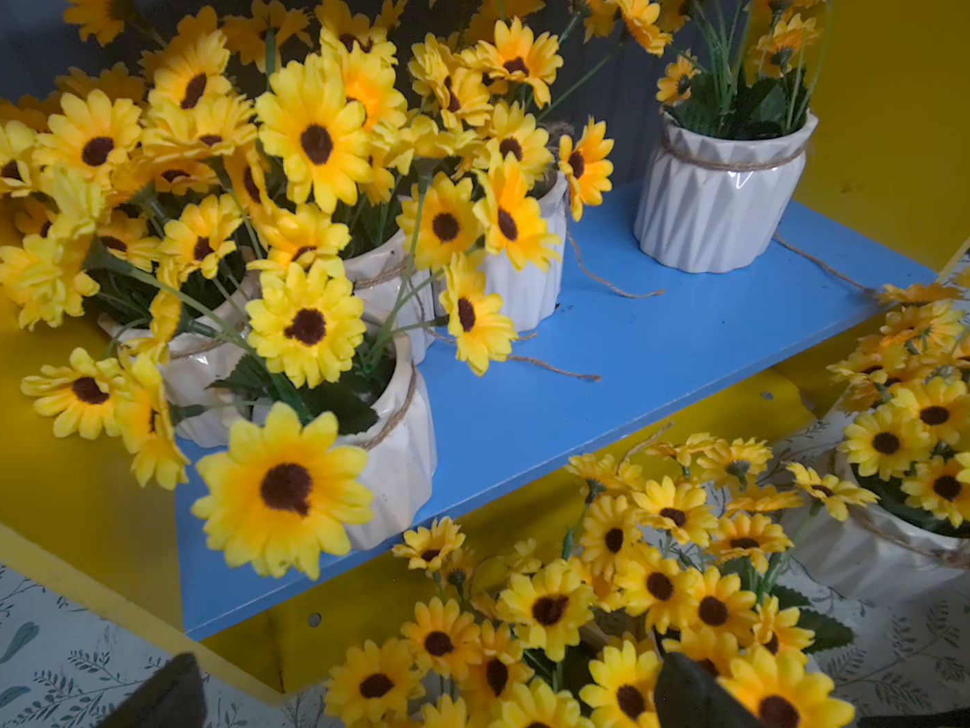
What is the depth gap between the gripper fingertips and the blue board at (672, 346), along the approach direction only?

approx. 21.3 cm

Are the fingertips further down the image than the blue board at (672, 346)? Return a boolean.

true

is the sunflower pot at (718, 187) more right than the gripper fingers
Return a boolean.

true

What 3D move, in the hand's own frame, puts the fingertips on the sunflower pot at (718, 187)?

right: 18.0 cm, up: 7.5 cm, forward: 25.1 cm

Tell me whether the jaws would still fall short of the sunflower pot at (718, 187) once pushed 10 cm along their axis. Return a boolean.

true

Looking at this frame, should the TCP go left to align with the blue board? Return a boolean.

false

